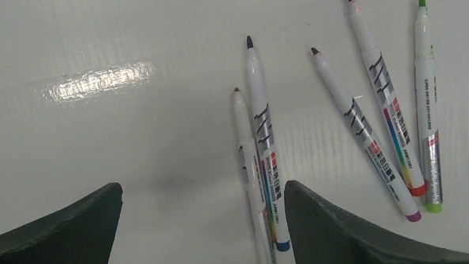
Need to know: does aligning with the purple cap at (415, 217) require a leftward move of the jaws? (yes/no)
no
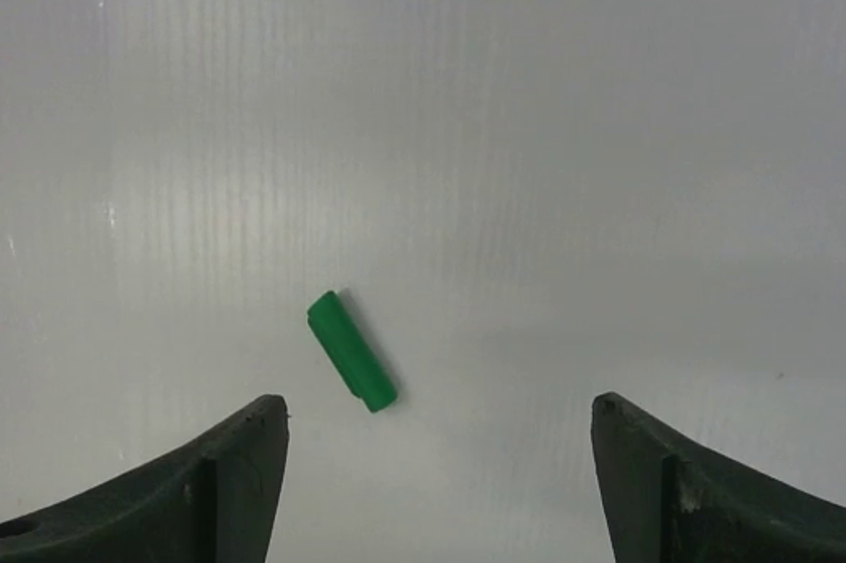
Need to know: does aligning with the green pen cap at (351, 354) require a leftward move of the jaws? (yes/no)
yes
